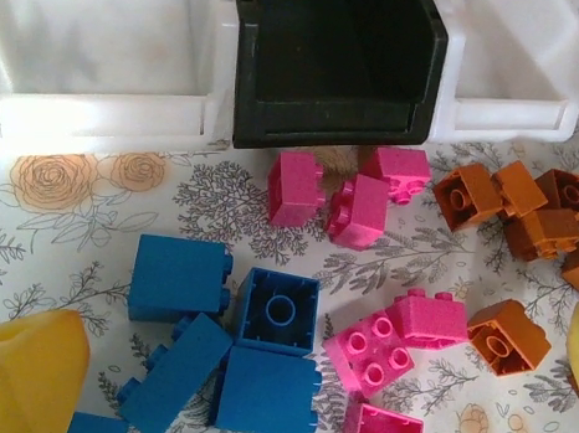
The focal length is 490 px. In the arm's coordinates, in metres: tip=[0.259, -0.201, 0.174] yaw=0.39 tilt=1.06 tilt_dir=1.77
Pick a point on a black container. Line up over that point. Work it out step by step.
Black container: pixel (342, 34)
Going straight down, the gripper lands at: (224, 401)
Offset right in the image ≈ 0.066 m
Offset up in the image ≈ 0.250 m
Image right, in the arm's axes = (cos(yaw), sin(yaw)) = (cos(0.39), sin(0.39)) = (0.925, 0.380)
Image up, in the arm's axes = (-sin(yaw), cos(yaw)) = (-0.380, 0.925)
Move = offset right · image right + offset up · image up = 0.066 · (0.925, 0.380) + 0.250 · (-0.380, 0.925) = (-0.034, 0.256) m
New position = tip + move = (0.259, -0.201) + (-0.034, 0.256) = (0.225, 0.055) m
Length of the move = √((-0.034)² + 0.256²) = 0.258 m
Lined up before moving (within 0.02 m)? 0.258 ≥ 0.02, so no
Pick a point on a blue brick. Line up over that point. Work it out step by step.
Blue brick: pixel (179, 273)
Going straight down, the gripper lands at: (224, 401)
Offset right in the image ≈ -0.025 m
Offset up in the image ≈ 0.050 m
Image right, in the arm's axes = (cos(yaw), sin(yaw)) = (cos(0.39), sin(0.39)) = (0.925, 0.380)
Image up, in the arm's axes = (-sin(yaw), cos(yaw)) = (-0.380, 0.925)
Move = offset right · image right + offset up · image up = -0.025 · (0.925, 0.380) + 0.050 · (-0.380, 0.925) = (-0.042, 0.037) m
New position = tip + move = (0.259, -0.201) + (-0.042, 0.037) = (0.217, -0.164) m
Length of the move = √((-0.042)² + 0.037²) = 0.056 m
Lined up before moving (within 0.02 m)? 0.056 ≥ 0.02, so no
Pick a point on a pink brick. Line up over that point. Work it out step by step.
Pink brick: pixel (369, 356)
Going straight down, the gripper lands at: (224, 401)
Offset right in the image ≈ 0.070 m
Offset up in the image ≈ 0.022 m
Image right, in the arm's axes = (cos(yaw), sin(yaw)) = (cos(0.39), sin(0.39)) = (0.925, 0.380)
Image up, in the arm's axes = (-sin(yaw), cos(yaw)) = (-0.380, 0.925)
Move = offset right · image right + offset up · image up = 0.070 · (0.925, 0.380) + 0.022 · (-0.380, 0.925) = (0.056, 0.047) m
New position = tip + move = (0.259, -0.201) + (0.056, 0.047) = (0.315, -0.154) m
Length of the move = √(0.056² + 0.047²) = 0.073 m
Lined up before moving (within 0.02 m)? 0.073 ≥ 0.02, so no
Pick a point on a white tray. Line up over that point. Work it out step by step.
White tray: pixel (87, 19)
Going straight down, the gripper lands at: (224, 401)
Offset right in the image ≈ -0.102 m
Offset up in the image ≈ 0.212 m
Image right, in the arm's axes = (cos(yaw), sin(yaw)) = (cos(0.39), sin(0.39)) = (0.925, 0.380)
Image up, in the arm's axes = (-sin(yaw), cos(yaw)) = (-0.380, 0.925)
Move = offset right · image right + offset up · image up = -0.102 · (0.925, 0.380) + 0.212 · (-0.380, 0.925) = (-0.175, 0.157) m
New position = tip + move = (0.259, -0.201) + (-0.175, 0.157) = (0.084, -0.044) m
Length of the move = √((-0.175)² + 0.157²) = 0.235 m
Lined up before moving (within 0.02 m)? 0.235 ≥ 0.02, so no
